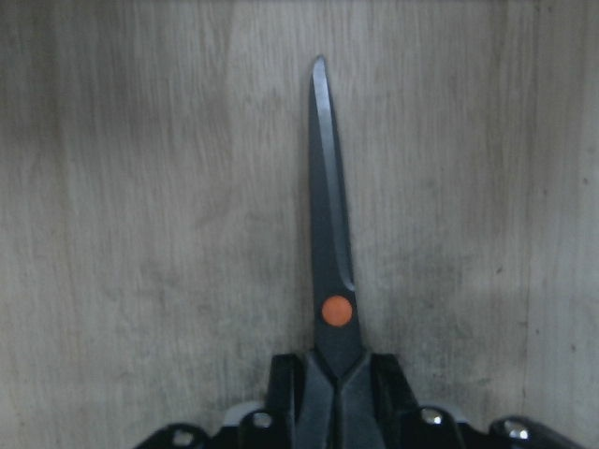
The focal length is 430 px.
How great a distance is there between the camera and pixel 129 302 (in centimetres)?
14.2

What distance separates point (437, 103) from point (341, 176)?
4.0cm

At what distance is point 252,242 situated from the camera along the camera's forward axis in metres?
0.142

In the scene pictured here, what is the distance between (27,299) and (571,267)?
182mm

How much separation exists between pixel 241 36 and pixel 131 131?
44 mm

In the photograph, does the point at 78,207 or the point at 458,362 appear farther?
the point at 458,362

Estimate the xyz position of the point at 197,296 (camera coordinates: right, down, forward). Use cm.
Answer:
(-3.4, 2.3, 14.3)

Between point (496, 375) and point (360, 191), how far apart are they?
8.5 cm

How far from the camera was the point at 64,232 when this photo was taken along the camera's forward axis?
5.38 inches

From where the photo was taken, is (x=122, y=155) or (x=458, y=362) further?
(x=458, y=362)

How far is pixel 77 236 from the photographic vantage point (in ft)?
0.449

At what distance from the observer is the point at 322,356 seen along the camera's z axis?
0.469 ft

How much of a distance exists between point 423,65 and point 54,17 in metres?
0.112

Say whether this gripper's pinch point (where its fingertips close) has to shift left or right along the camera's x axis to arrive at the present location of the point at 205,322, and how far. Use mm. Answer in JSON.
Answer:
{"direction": "left", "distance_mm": 44}

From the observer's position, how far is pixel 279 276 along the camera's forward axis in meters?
0.145

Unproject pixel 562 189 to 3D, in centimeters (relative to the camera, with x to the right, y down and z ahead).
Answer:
(8.9, -1.2, 14.6)

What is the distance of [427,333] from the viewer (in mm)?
154

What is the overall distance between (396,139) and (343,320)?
61mm

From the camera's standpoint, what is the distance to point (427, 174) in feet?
0.473

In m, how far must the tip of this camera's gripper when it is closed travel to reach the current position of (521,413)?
0.071

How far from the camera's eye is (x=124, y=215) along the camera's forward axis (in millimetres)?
137

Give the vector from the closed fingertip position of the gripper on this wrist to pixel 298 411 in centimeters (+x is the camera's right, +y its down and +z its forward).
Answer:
(-1.3, 0.3, -1.9)

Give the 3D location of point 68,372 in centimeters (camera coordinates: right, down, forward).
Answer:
(-7.7, 4.9, 14.4)
